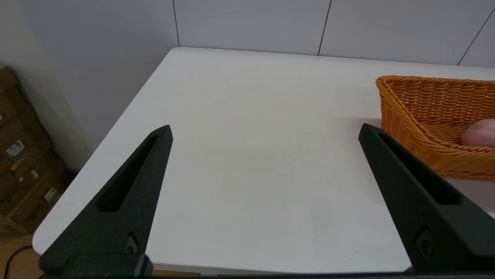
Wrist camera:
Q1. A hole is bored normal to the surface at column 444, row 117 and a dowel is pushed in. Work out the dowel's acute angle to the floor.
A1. About 14 degrees.

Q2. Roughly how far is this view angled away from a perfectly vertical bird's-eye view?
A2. About 49 degrees.

